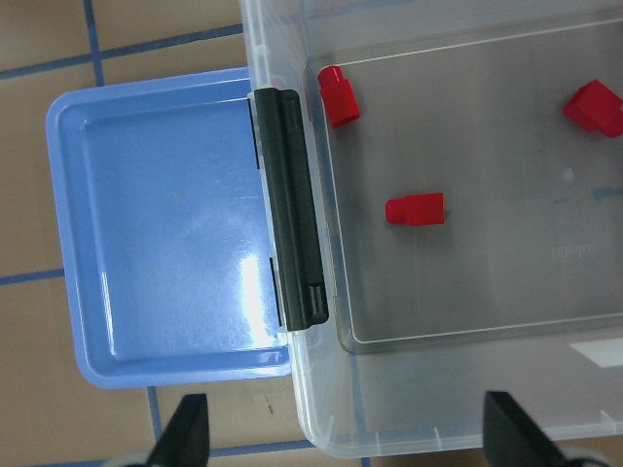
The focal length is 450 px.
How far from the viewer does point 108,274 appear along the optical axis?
524mm

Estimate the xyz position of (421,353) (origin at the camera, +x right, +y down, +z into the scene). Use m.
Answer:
(0.116, 0.133, 0.497)

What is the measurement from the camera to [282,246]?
33.0 centimetres

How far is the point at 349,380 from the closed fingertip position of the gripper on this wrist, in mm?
314

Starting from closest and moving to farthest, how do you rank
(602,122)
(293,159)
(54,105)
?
(293,159), (602,122), (54,105)

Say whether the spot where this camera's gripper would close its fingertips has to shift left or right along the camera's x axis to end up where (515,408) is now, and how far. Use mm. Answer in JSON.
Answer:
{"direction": "right", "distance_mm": 46}

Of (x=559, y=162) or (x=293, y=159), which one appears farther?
(x=559, y=162)

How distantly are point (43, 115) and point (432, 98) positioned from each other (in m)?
0.444

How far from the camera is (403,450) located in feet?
1.107

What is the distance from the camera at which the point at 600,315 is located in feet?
1.569

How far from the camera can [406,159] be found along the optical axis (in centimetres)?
48.8

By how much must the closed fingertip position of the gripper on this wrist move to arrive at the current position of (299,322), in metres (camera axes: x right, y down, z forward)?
(-0.024, 0.007, 0.170)

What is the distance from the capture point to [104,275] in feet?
1.719

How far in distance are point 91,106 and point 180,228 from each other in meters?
0.166

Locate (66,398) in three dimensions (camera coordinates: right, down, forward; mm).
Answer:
(-297, 198, 535)

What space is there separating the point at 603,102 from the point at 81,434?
26.90 inches

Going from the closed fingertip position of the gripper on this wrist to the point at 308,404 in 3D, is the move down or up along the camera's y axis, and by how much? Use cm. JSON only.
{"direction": "down", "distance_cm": 7.1}

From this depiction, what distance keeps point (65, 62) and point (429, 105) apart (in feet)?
1.366

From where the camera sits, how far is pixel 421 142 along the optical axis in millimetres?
486

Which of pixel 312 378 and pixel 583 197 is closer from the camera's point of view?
pixel 312 378

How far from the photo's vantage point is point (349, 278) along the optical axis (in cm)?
49.9

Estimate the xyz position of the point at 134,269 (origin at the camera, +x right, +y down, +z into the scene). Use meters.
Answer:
(-0.209, 0.043, 0.521)

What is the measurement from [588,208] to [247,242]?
369 mm

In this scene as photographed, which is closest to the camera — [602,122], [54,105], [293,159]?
[293,159]

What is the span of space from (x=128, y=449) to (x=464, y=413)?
39.7 centimetres

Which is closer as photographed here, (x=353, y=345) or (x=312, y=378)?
(x=312, y=378)

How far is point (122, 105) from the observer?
1.658 feet
